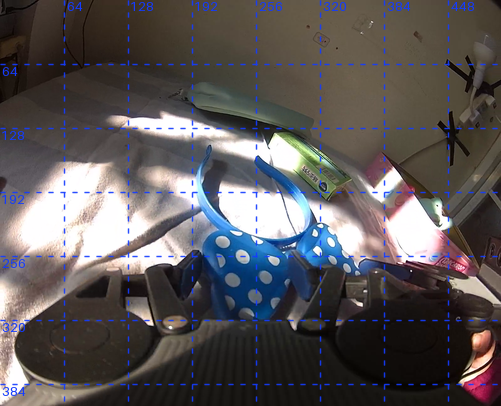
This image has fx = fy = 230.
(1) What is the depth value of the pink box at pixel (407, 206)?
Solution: It's roughly 0.342 meters from the lens.
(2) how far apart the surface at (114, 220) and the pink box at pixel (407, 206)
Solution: That's roughly 0.430 meters.
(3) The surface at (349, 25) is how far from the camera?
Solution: 0.346 meters, roughly.
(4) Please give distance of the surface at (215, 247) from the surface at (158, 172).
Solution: The distance is about 0.105 meters.
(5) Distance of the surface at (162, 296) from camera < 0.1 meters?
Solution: Yes
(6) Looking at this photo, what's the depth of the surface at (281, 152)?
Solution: Approximately 0.340 meters.
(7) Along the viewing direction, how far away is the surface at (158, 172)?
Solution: The depth is 0.209 meters.
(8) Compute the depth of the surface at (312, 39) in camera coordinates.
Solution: Looks like 0.380 meters.
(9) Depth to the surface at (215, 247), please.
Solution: Looks like 0.147 meters.
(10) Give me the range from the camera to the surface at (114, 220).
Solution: Around 0.153 meters.
